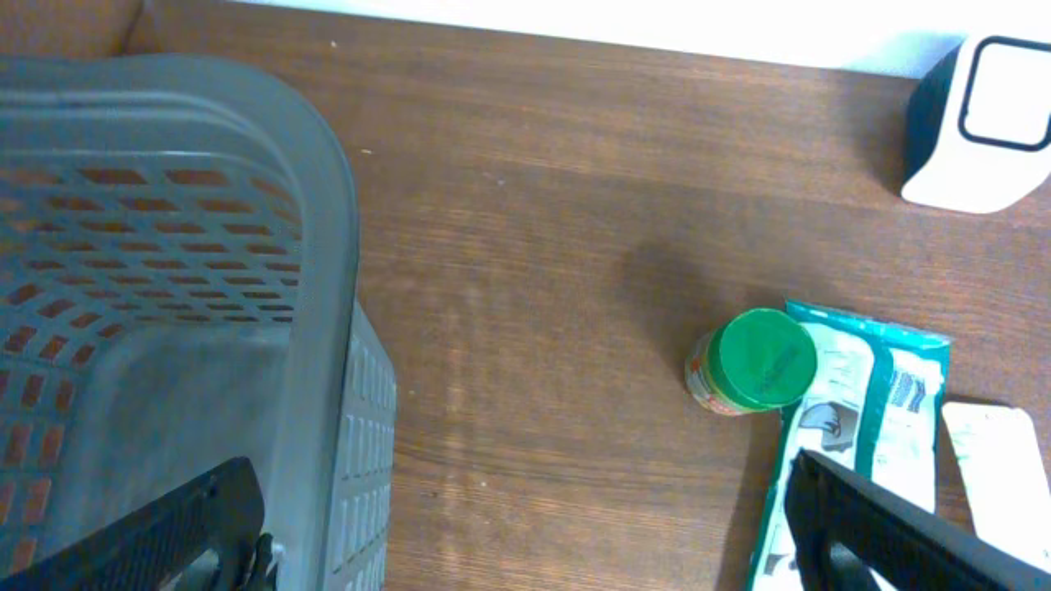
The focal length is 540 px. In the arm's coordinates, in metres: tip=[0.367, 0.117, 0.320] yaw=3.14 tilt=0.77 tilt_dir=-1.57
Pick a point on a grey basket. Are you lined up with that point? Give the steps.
Grey basket: at (191, 352)
Spot straight below the gripper: (526, 475)
Error right in the picture ~ -0.263 m
Error up in the picture ~ 0.090 m
Picture right, in the arm's axes = (cos(yaw), sin(yaw)) = (cos(3.14), sin(3.14)) = (-1.000, 0.002)
Picture up, in the arm's axes = (-sin(yaw), cos(yaw)) = (-0.002, -1.000)
Move = error right * picture right + error up * picture up = -0.263 * (-1.000, 0.002) + 0.090 * (-0.002, -1.000) = (0.263, -0.091) m
New position = tip + move = (0.367, 0.117) + (0.263, -0.091) = (0.630, 0.026) m
Length of the move = sqrt(0.263**2 + (-0.091)**2) = 0.278 m
Lined up (within 0.02 m)? 0.278 >= 0.02, so no
